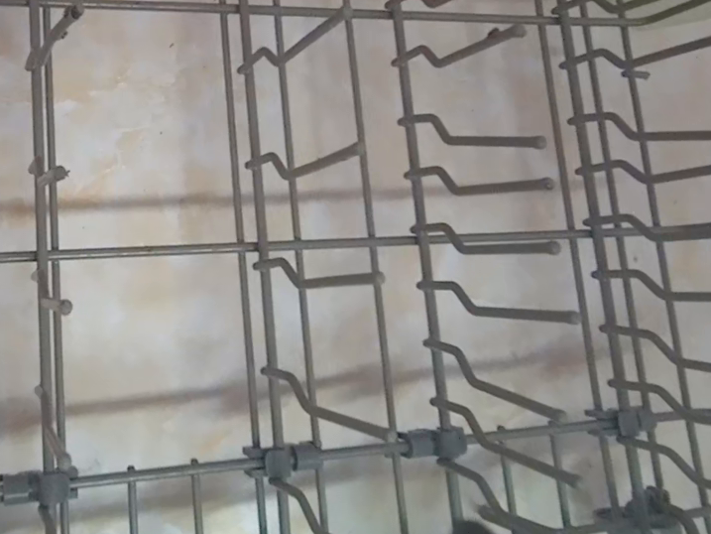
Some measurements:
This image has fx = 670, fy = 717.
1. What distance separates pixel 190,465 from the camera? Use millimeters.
about 295 millimeters
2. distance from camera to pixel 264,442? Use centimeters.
about 34.8 centimeters
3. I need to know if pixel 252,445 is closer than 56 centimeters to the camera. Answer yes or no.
yes
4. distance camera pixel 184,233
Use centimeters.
about 32.6 centimeters
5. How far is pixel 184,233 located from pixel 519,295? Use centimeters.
about 19.7 centimeters
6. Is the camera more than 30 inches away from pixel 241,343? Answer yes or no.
no
